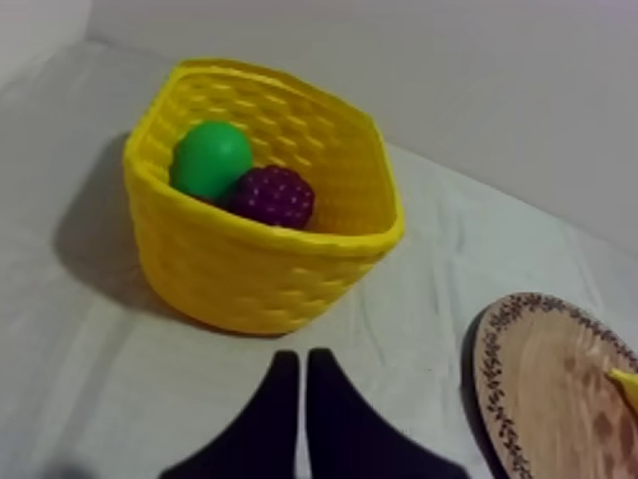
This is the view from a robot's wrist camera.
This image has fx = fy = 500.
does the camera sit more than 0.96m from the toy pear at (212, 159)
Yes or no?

No

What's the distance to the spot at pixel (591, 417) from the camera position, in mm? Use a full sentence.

The spot at pixel (591, 417) is at a depth of 376mm.

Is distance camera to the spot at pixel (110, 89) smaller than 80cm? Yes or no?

Yes

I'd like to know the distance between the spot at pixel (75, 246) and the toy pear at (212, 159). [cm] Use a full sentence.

The distance of the spot at pixel (75, 246) from the toy pear at (212, 159) is about 12.8cm.

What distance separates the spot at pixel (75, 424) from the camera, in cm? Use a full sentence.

Relative to the camera, the spot at pixel (75, 424) sits at a depth of 24.5cm.

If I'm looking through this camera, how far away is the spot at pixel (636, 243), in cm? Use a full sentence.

Seen from the camera, the spot at pixel (636, 243) lies at a depth of 71.0cm.

